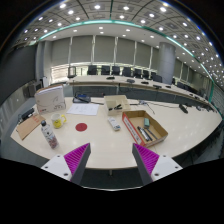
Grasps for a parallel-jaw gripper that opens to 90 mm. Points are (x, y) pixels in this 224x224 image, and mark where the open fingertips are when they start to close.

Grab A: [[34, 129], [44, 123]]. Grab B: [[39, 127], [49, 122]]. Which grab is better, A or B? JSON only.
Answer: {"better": "B", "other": "slips"}

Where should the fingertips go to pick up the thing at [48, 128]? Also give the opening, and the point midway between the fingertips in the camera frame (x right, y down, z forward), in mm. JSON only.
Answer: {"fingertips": [[39, 129], [50, 122]], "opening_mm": 81, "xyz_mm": [-354, 78, 350]}

